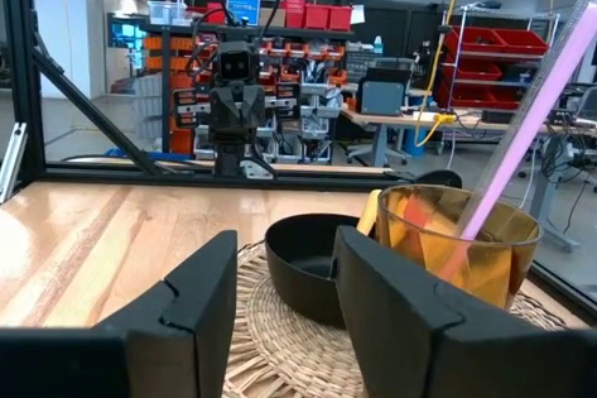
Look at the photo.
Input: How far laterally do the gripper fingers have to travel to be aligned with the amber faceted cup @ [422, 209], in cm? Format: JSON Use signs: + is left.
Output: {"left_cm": -11.0}
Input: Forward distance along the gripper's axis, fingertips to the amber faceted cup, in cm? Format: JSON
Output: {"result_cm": 15.2}
